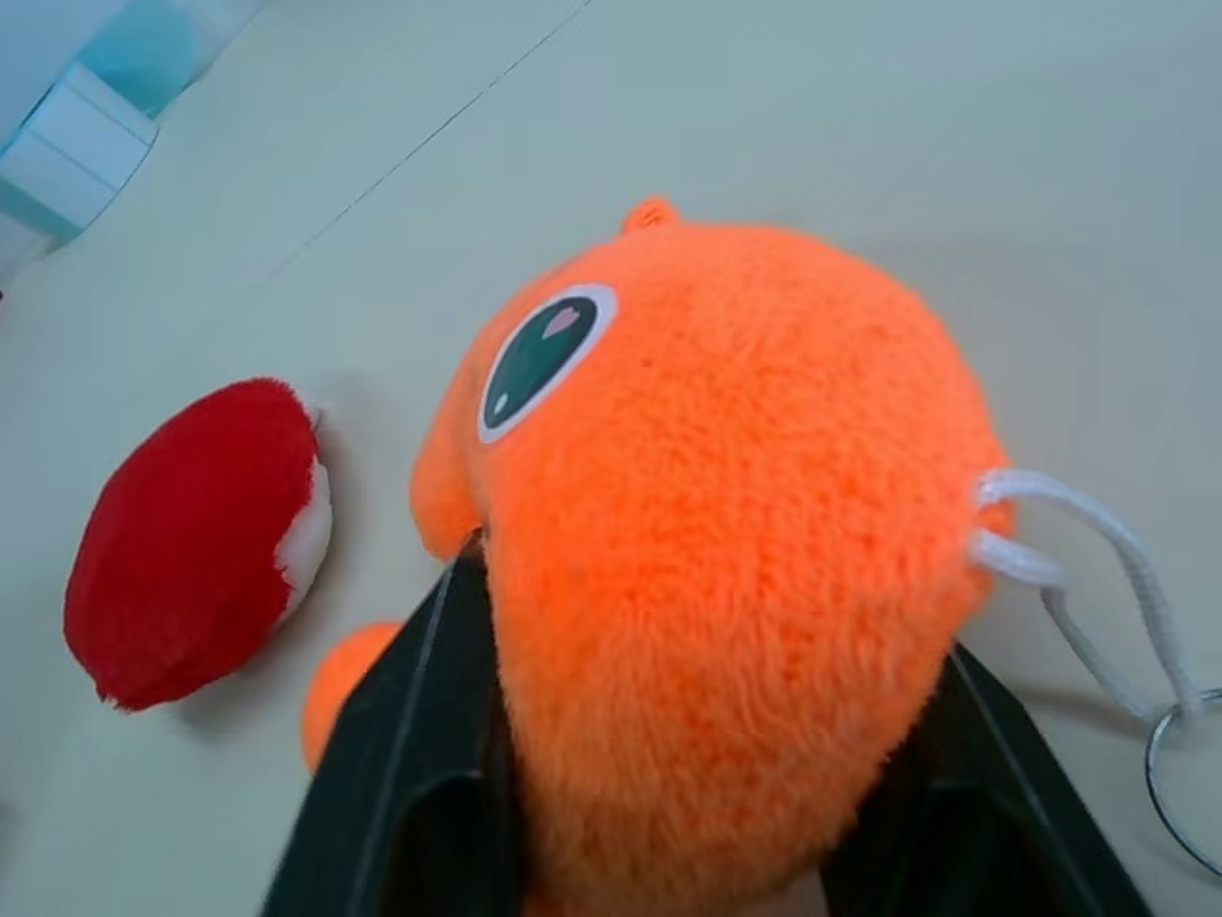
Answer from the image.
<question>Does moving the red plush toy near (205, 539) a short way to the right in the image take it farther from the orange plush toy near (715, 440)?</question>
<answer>no</answer>
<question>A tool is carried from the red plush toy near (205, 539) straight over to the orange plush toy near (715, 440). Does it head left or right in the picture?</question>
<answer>right</answer>
